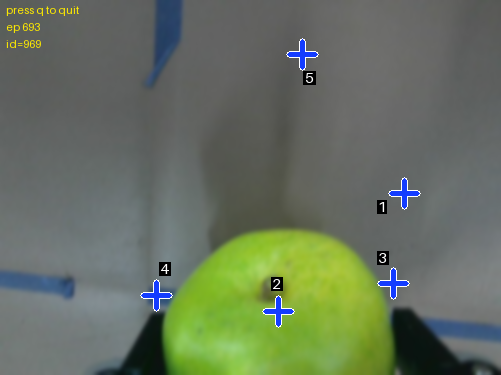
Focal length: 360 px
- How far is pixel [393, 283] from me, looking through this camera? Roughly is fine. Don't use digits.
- Seventeen centimetres.
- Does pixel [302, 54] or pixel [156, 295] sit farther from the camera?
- Pixel [156, 295].
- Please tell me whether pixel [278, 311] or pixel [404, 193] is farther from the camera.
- Pixel [404, 193].
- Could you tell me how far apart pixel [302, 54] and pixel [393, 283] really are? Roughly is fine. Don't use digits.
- Eleven centimetres.
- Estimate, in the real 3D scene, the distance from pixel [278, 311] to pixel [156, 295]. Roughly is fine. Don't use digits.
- Eight centimetres.
